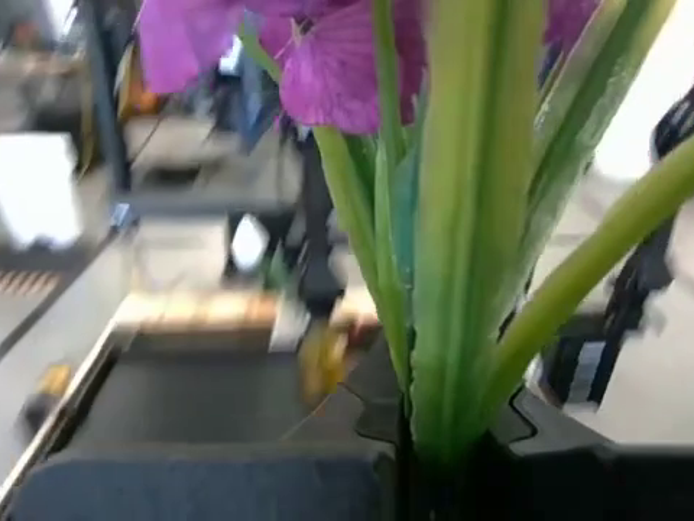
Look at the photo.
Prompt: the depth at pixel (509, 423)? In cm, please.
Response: 6.3

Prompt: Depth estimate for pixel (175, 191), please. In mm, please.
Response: 1166

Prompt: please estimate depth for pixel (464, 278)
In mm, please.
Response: 68

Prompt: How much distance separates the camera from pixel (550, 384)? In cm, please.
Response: 92.2

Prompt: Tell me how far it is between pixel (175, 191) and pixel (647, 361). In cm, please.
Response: 214.7

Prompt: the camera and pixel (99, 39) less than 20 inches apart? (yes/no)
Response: no

